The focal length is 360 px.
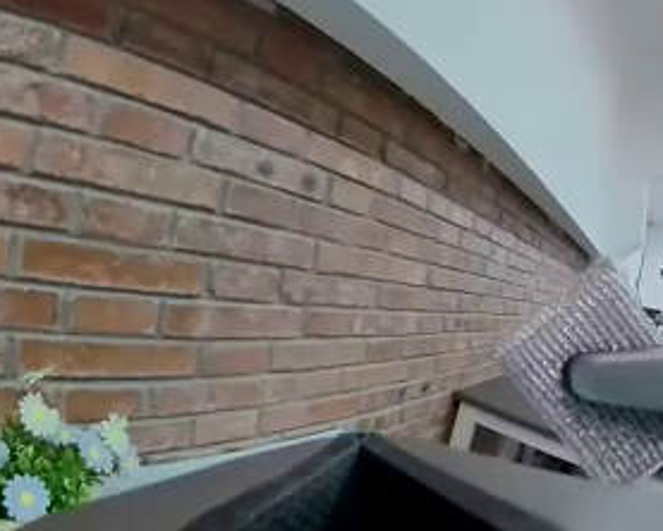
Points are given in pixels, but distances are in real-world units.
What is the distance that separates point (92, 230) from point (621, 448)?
51.9 cm

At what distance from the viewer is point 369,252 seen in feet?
2.290

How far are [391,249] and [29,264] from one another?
24.04 inches

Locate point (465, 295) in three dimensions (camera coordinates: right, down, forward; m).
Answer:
(0.385, 0.087, 0.994)

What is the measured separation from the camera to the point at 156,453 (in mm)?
461

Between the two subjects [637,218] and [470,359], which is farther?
[637,218]

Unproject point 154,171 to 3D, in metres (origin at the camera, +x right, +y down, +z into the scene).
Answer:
(-0.221, -0.117, 0.420)

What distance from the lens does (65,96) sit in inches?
13.22

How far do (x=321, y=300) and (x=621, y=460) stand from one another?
1.683 feet

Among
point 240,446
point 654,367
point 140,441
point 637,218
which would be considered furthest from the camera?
point 637,218

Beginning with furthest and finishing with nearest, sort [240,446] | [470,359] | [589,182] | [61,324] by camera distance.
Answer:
[589,182] > [470,359] > [240,446] > [61,324]

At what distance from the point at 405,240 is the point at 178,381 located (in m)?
0.525

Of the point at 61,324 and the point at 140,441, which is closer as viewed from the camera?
the point at 61,324

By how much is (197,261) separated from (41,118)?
258mm

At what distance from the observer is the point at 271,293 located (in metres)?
0.561

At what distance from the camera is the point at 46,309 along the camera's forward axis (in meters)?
0.356

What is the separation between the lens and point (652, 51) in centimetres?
199.1

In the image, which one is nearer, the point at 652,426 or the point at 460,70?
the point at 652,426

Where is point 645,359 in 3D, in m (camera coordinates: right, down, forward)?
(0.156, 0.048, 0.142)

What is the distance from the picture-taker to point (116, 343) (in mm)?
415

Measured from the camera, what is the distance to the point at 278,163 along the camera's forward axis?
1.758 ft

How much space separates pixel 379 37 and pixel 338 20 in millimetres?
65

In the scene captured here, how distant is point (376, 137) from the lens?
2.183ft
